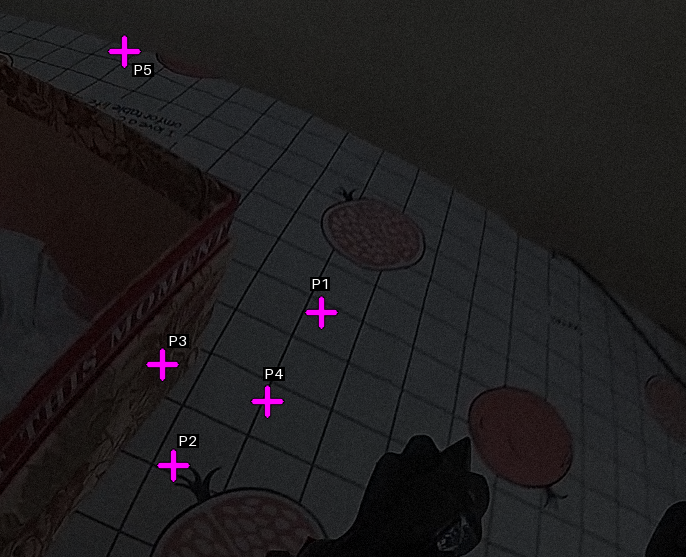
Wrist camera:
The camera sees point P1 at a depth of 28.0 centimetres.
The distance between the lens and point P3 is 18.1 centimetres.
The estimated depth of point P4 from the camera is 23.2 centimetres.
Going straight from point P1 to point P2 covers 11.4 centimetres.
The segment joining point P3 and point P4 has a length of 6.4 centimetres.
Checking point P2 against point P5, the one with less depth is point P2.
